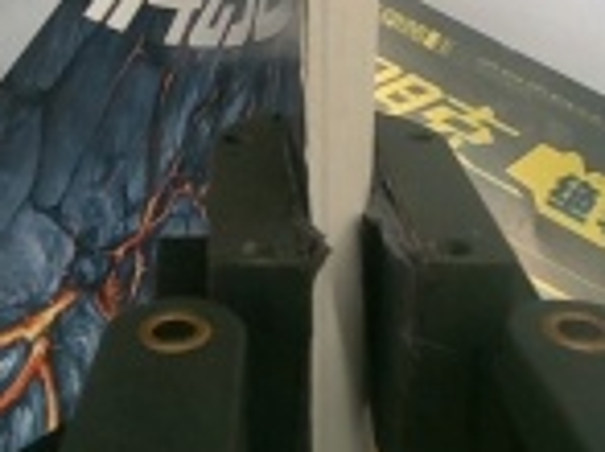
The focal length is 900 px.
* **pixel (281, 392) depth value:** 79 mm
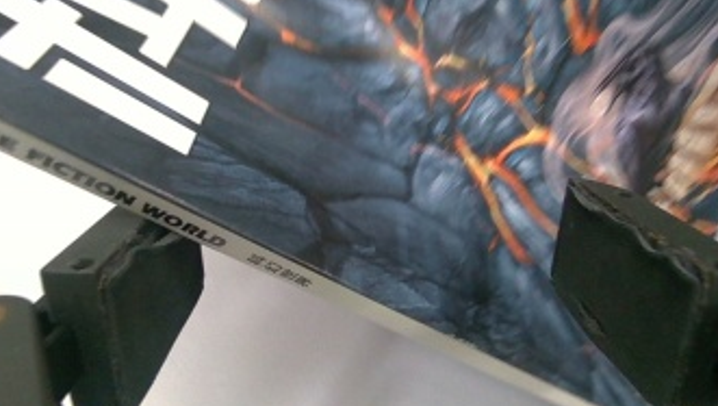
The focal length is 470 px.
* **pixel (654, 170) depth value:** 154 mm
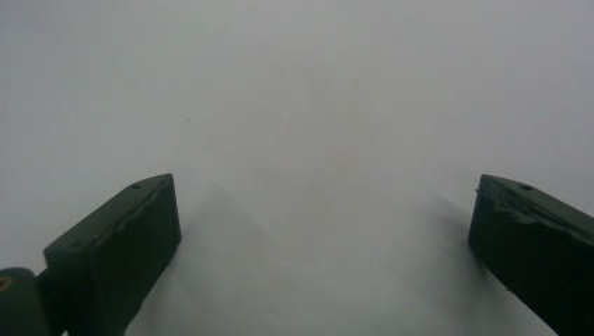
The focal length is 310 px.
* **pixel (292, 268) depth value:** 95 mm
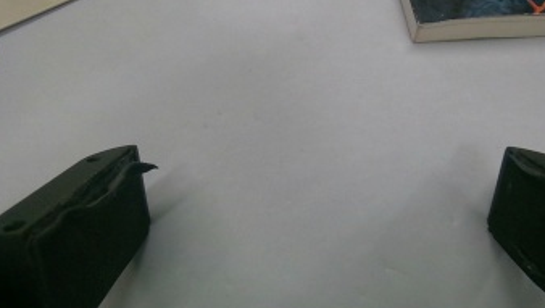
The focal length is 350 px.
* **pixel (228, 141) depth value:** 109 mm
